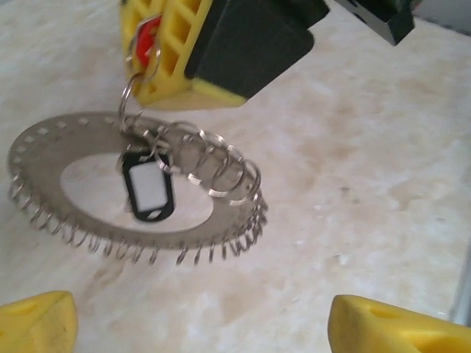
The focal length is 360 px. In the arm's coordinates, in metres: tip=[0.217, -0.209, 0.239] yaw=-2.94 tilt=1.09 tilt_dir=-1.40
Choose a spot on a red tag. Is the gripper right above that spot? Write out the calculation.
Red tag: pixel (145, 42)
Where the gripper would land: below the image
Offset right in the image ~ -0.022 m
Offset up in the image ~ 0.089 m
Image right, in the arm's axes = (cos(yaw), sin(yaw)) = (cos(-2.94), sin(-2.94)) = (-0.980, -0.200)
Image up, in the arm's axes = (-sin(yaw), cos(yaw)) = (0.200, -0.980)
Move = offset right * image right + offset up * image up = -0.022 * (-0.980, -0.200) + 0.089 * (0.200, -0.980) = (0.039, -0.083) m
New position = tip + move = (0.217, -0.209) + (0.039, -0.083) = (0.256, -0.292) m
Length of the move = sqrt(0.039**2 + (-0.083)**2) = 0.092 m
Lined up (within 0.02 m)? 0.092 >= 0.02, so no
